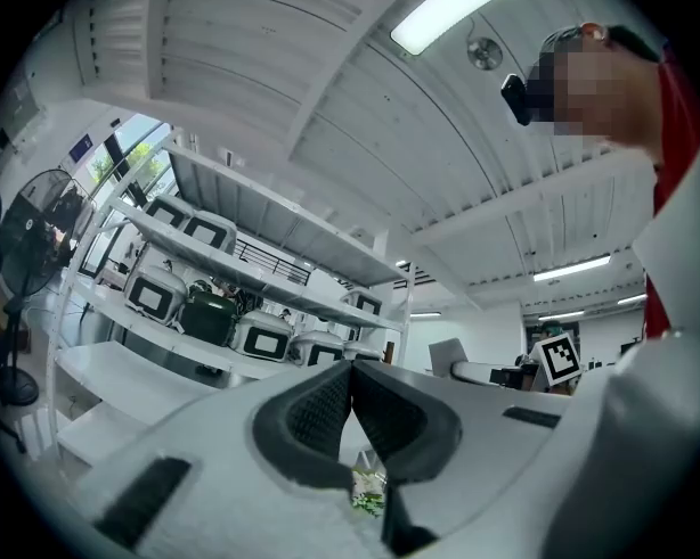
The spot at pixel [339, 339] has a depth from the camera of 113 cm.
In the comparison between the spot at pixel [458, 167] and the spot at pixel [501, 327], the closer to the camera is the spot at pixel [458, 167].
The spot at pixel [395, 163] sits 151 cm from the camera.
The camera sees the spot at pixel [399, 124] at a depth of 114 cm.
